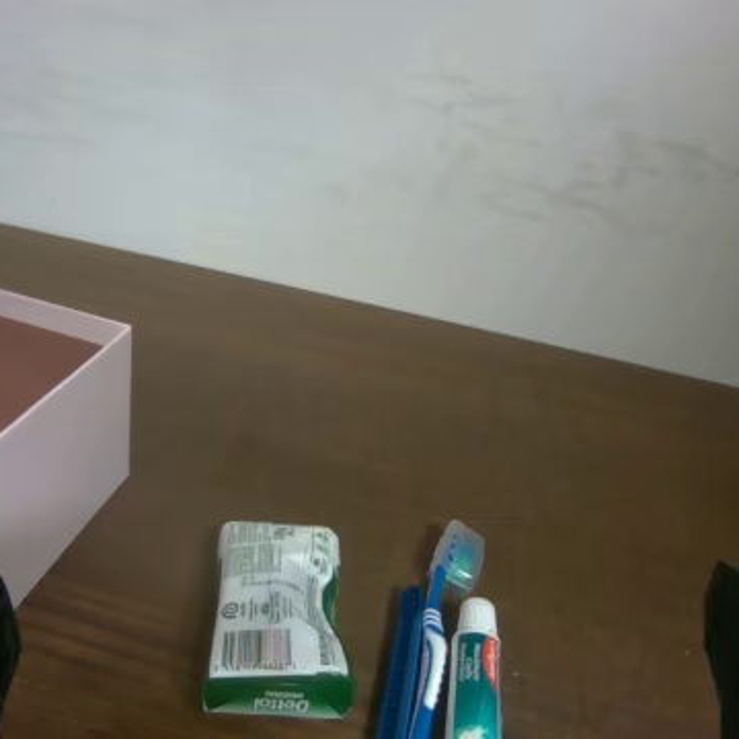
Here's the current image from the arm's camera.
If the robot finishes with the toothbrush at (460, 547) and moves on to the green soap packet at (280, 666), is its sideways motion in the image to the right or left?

Left.

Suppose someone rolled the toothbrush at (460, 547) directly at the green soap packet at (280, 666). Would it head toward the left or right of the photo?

Left.

